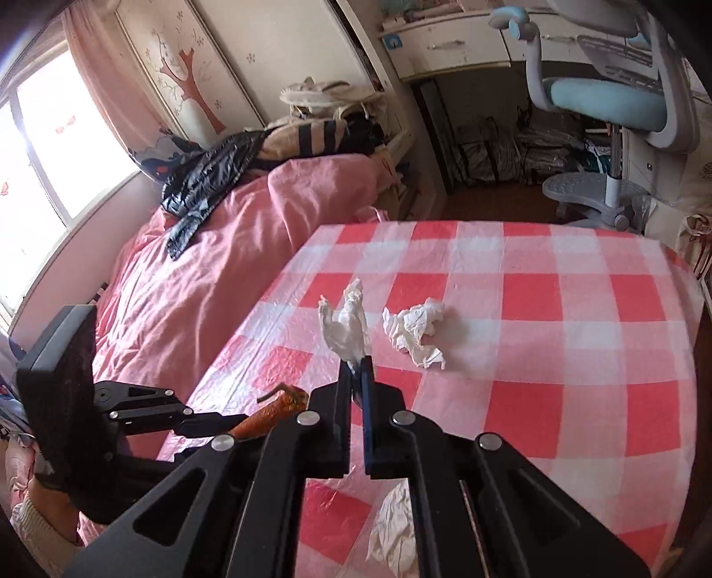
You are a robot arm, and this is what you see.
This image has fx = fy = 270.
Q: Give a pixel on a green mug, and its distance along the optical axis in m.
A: green mug not visible
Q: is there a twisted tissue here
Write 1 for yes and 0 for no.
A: 1
